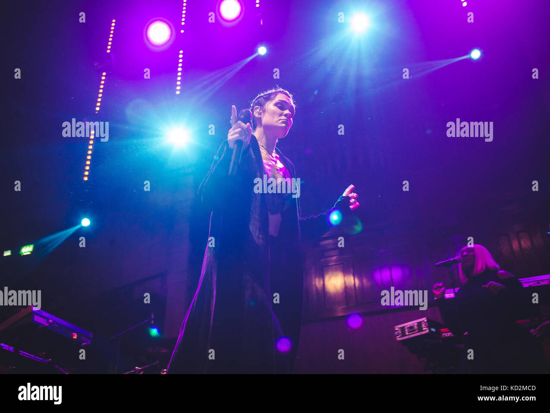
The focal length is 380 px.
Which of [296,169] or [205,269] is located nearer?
[205,269]

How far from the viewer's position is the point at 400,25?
18.6ft

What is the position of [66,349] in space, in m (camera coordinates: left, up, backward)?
(2.25, -1.54, -4.09)

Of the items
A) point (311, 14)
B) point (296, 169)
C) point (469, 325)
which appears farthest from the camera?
point (296, 169)

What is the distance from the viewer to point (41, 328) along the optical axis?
3744 millimetres

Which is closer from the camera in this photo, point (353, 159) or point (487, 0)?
point (487, 0)

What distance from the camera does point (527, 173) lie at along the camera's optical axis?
19.7ft

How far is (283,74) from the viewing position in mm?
5918

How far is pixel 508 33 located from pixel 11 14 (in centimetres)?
709

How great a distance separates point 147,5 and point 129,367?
15.4 feet

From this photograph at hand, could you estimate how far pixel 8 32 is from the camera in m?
4.78

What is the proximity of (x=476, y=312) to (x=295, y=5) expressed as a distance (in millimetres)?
4464

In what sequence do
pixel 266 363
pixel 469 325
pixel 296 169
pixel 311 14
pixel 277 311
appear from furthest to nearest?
pixel 296 169 > pixel 311 14 > pixel 469 325 > pixel 277 311 > pixel 266 363

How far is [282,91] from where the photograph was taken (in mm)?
3256

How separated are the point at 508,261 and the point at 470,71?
3106mm

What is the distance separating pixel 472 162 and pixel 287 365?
5.48 meters

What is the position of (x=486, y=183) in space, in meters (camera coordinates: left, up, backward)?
(-3.49, 0.37, -6.22)

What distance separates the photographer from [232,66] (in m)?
5.44

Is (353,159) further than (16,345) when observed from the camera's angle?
Yes

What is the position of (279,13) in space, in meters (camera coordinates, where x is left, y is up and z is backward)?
(-0.07, 2.66, -5.23)

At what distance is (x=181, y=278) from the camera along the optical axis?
21.9 feet

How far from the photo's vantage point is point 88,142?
540cm

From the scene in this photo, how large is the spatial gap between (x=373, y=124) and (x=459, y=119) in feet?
4.70
